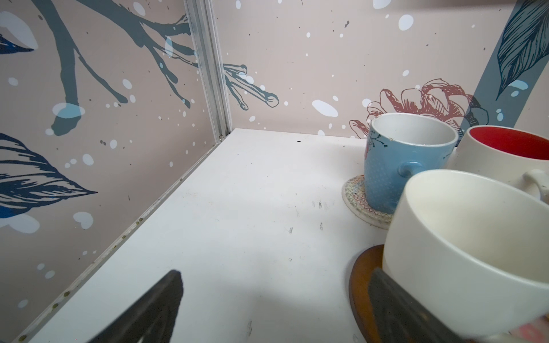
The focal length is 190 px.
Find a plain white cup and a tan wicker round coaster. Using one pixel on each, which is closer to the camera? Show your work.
Plain white cup: at (469, 241), depth ≈ 14.6 cm
Tan wicker round coaster: at (353, 192), depth ≈ 29.0 cm
Comparison: 14.6 < 29.0
Answer: plain white cup
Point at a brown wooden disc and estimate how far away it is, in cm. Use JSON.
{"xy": [369, 261], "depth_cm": 19.9}
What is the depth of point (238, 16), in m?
0.411
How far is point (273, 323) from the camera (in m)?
0.171
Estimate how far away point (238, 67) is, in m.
0.464
